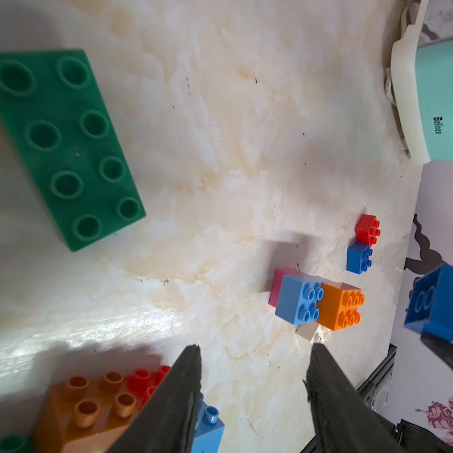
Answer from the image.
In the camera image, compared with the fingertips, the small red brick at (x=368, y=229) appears higher.
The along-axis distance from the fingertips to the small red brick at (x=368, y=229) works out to 23.9 cm.
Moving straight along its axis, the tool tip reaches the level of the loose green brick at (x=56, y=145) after 2.2 cm.
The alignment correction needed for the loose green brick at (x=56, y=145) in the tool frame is 6.4 cm left and 7.0 cm up.
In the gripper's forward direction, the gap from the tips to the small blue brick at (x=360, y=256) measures 21.7 cm.
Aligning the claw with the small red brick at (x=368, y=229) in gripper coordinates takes 15.9 cm right and 8.2 cm down.
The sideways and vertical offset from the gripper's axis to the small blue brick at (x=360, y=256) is 14.4 cm right and 10.8 cm down.
